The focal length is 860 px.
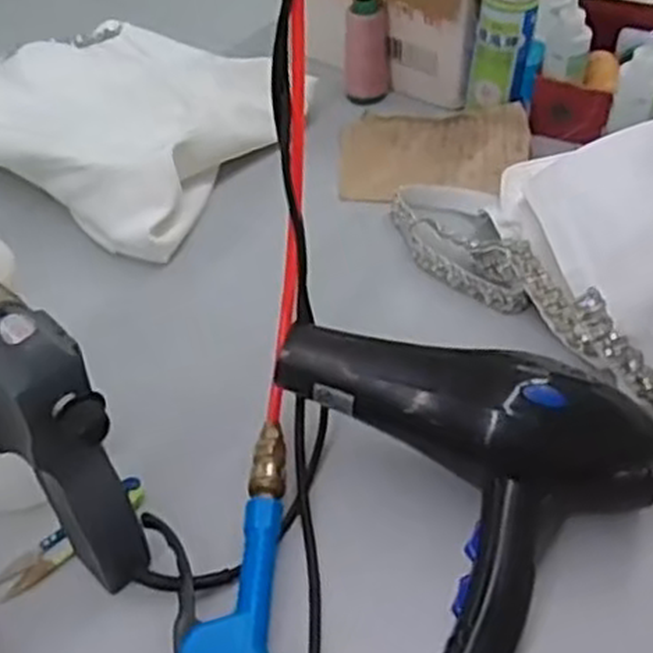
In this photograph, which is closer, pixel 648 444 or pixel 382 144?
pixel 648 444

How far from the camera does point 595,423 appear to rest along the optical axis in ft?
1.67

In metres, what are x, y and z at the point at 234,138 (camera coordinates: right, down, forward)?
(-0.081, -0.167, 0.756)

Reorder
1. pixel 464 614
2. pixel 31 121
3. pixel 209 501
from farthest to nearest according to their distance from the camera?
pixel 31 121
pixel 209 501
pixel 464 614

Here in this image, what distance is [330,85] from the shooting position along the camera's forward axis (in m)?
0.90

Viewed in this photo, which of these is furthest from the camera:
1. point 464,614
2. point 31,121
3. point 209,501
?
point 31,121

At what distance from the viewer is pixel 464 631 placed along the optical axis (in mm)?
479

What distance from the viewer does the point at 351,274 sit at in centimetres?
73.3

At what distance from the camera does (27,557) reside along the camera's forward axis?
552mm

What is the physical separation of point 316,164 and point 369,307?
0.18 metres

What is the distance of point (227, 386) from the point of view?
67.3cm

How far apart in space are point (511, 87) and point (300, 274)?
369mm

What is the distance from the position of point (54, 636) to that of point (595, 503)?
32.5 centimetres

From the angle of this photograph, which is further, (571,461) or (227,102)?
(227,102)

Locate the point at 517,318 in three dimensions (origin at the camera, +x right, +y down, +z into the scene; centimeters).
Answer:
(15.0, -0.7, 67.5)

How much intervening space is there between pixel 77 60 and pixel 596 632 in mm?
725

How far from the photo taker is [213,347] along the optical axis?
69.4 centimetres

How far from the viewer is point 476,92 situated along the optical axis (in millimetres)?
831

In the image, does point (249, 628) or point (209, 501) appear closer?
point (249, 628)

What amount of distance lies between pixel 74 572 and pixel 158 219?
29.4 centimetres

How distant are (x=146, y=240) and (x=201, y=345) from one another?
9.8 centimetres

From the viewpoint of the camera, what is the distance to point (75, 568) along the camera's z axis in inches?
21.20

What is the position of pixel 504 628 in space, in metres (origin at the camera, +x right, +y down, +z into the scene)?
(0.097, 0.163, 0.479)
